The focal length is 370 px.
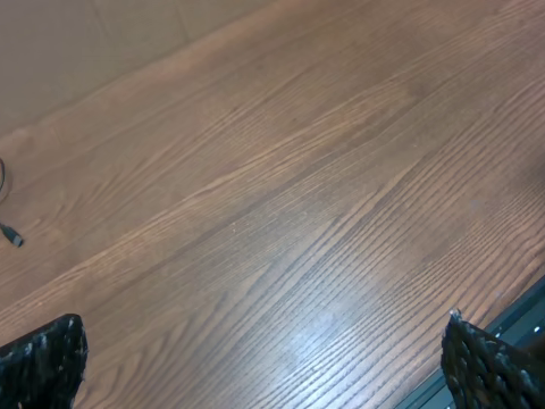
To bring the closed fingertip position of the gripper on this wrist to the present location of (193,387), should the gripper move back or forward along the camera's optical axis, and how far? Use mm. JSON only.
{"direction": "forward", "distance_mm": 297}

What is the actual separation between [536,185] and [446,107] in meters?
0.176

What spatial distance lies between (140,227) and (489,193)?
474 mm

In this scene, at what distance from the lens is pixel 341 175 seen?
528mm

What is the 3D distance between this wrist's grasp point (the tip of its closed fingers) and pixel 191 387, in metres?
0.349

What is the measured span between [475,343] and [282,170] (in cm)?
47.3

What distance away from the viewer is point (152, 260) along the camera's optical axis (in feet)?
1.601

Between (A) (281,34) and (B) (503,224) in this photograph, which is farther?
(A) (281,34)

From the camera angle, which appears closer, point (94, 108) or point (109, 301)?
point (109, 301)

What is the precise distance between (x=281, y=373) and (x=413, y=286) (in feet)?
0.583

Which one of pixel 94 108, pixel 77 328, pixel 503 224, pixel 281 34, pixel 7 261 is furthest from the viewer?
pixel 281 34

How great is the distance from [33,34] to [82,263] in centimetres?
42.0

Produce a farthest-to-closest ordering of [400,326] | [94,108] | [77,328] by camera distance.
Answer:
[94,108]
[400,326]
[77,328]

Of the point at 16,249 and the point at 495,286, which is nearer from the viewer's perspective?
the point at 495,286

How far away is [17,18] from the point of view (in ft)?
1.957

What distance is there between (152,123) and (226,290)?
13.97 inches

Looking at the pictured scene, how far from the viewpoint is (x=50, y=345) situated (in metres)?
0.079

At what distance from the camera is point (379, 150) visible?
21.43 inches

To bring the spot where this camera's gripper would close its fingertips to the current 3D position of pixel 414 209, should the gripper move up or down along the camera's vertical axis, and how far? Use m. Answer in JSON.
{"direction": "up", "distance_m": 0.027}

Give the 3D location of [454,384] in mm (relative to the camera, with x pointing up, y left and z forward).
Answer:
(-44, -44, 89)

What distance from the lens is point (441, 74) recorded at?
620 mm

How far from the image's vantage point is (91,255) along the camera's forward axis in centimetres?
50.6

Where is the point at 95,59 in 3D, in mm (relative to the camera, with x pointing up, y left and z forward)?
(280, 341, 704)

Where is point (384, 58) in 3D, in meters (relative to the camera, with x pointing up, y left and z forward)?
(0.263, -0.201, 0.665)

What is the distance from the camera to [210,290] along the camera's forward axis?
454 millimetres

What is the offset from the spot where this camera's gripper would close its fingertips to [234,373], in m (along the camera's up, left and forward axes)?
(-0.148, 0.039, 0.300)

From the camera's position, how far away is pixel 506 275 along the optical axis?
41.7cm
